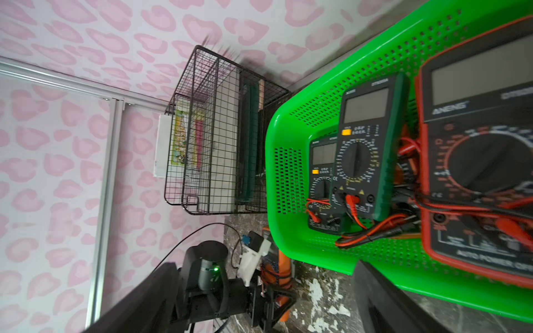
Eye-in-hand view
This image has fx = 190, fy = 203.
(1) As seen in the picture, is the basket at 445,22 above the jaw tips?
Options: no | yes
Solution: yes
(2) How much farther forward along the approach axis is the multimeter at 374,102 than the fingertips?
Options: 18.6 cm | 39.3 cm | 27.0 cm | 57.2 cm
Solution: 18.6 cm
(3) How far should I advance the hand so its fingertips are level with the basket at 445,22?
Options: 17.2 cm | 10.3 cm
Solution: 17.2 cm
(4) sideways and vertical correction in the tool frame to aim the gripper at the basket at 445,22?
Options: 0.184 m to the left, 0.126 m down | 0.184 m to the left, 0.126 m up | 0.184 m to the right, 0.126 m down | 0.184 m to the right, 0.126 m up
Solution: 0.184 m to the right, 0.126 m up
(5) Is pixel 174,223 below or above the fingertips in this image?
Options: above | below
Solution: above
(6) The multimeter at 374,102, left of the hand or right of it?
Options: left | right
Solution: right
